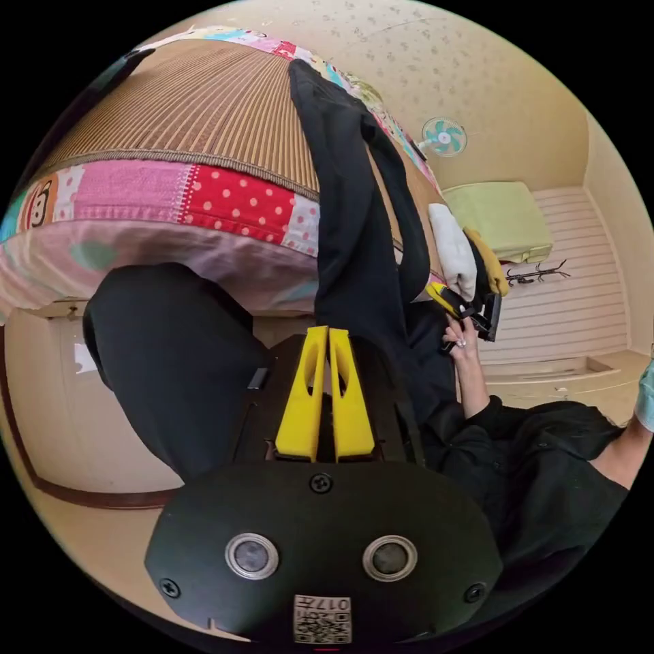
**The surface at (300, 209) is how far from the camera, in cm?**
Roughly 23.1 cm from the viewpoint.

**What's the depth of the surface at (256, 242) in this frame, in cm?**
Roughly 22.5 cm.

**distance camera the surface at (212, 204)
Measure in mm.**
The surface at (212, 204) sits about 161 mm away.

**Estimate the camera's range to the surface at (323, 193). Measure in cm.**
It's 23.7 cm away.

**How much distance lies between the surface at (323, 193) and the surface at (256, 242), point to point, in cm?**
That's roughly 12.2 cm.

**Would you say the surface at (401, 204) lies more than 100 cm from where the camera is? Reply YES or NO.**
NO

